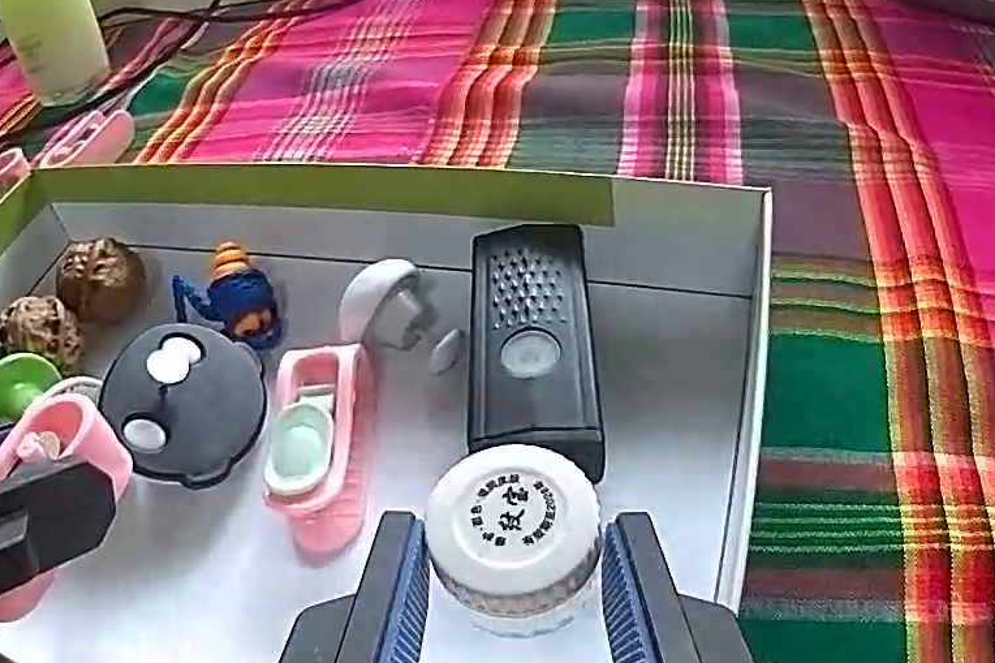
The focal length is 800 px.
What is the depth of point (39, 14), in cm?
33.0
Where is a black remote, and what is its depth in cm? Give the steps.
Position in the image: (529, 306)
Endpoints: (470, 352), (593, 352)
Size in the image = 593 - 470 = 123 px
Physical size: about 2.6 cm
Distance = focal length * physical size / size in the image = 800 * 2.6 / 123 = 16.9 cm
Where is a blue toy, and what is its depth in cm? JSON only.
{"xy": [240, 301], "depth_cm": 20.5}
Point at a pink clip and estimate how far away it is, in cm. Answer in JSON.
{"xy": [59, 425], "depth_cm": 14.3}
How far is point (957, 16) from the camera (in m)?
0.303
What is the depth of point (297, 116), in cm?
30.4
